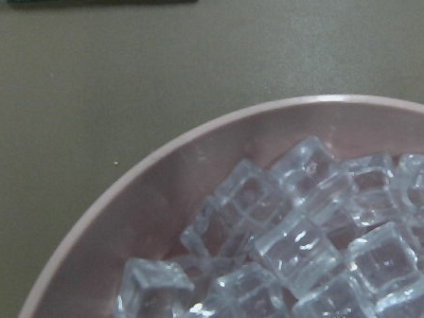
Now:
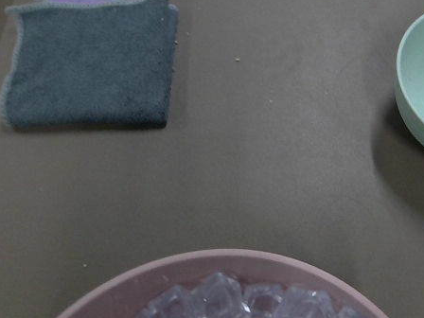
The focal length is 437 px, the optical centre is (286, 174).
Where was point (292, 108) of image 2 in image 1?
out of view
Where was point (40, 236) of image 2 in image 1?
[56, 129]
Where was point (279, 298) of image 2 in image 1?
[389, 172]
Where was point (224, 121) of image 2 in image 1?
out of view
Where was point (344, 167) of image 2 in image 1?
[419, 45]
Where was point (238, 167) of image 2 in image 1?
[291, 45]
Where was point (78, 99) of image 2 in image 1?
out of view
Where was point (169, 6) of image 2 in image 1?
out of view
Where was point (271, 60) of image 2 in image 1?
out of view
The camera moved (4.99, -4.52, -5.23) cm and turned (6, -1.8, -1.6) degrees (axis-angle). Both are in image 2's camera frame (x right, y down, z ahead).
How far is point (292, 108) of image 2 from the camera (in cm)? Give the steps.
Same point in image 1: out of view, so can't triangulate
Depth by eye ≈ 35.1 cm
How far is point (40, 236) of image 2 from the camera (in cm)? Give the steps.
Same point in image 1: (56, 129)
Lens distortion: small
Corrected for the turn = (56, 129) rotated by (-6, 1.8, 1.6) degrees = (75, 169)
Disparity in y = 169 - 236 = -67 px
Pixels from centre = 169 - 174 = -5 px
Depth = (focal length × move down - pixels from centre × move ahead) / disparity = (437 × (-4.52) - (-5) × (-5.23)) / (-67) = (-1975.24 - 26.15) / (-67) = -2001.39 / (-67) = 29.9 cm
